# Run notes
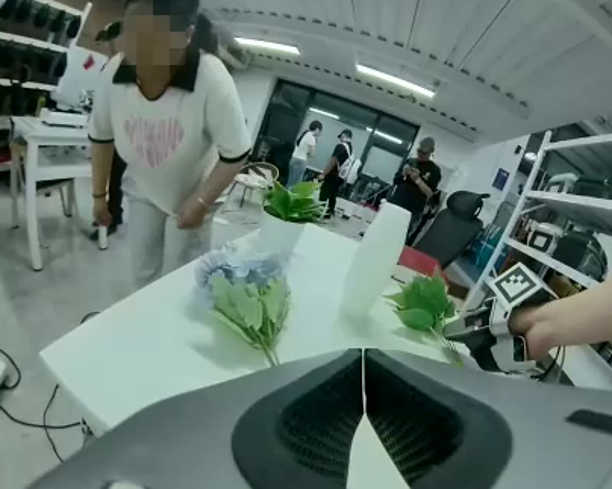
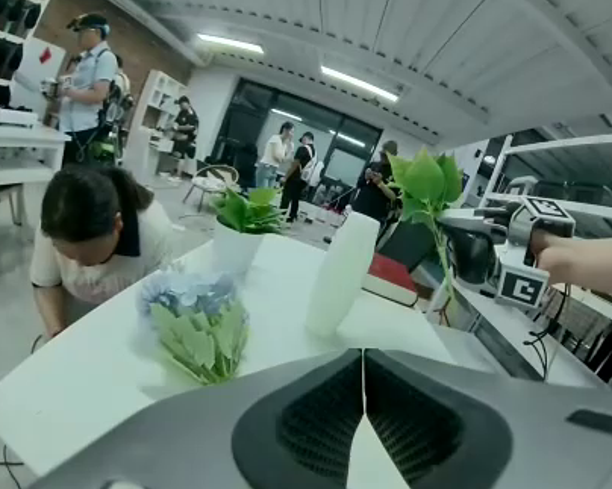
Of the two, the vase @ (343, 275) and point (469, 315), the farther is point (469, 315).
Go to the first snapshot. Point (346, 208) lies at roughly 15.3 ft from the camera.
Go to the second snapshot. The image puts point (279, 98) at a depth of 14.9 ft.
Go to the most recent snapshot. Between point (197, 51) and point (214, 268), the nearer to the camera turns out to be point (214, 268).
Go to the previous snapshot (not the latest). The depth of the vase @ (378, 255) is 1.2 ft.
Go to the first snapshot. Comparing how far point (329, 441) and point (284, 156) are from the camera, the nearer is point (329, 441).
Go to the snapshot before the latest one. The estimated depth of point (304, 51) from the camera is 11.7 ft.
